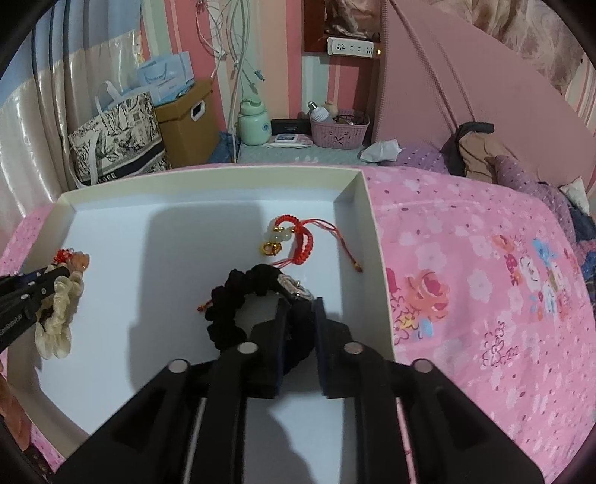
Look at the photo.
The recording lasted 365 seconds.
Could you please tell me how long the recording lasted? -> The recording lasted 365 seconds.
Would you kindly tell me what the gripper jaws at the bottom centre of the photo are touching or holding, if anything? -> The jaws appear to be at the black scrunchie, touching or gripping it.
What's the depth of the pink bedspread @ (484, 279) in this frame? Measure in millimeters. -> 132 mm
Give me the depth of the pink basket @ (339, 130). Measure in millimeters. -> 674 mm
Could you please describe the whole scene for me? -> A white shallow tray rests on a pink patterned bedspread, with a black scrunchie, a red beaded bracelet and a cream-coloured fabric item in or over it. Black gripper jaws reach in from the bottom, and another black gripper part is visible at the left. Behind the tray are a patterned bag, a brown box, a mint green bottle, a small basket and a striped wall.
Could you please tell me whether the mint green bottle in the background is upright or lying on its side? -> The mint green bottle is standing upright.
